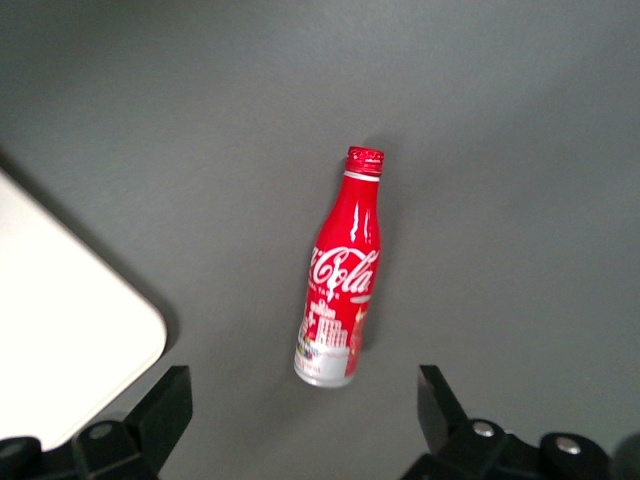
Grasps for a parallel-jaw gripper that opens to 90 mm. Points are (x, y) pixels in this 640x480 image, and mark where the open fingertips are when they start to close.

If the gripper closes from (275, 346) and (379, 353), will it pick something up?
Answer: No

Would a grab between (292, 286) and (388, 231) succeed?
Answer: Yes

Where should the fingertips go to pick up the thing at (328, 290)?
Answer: [[296, 259], [385, 272]]

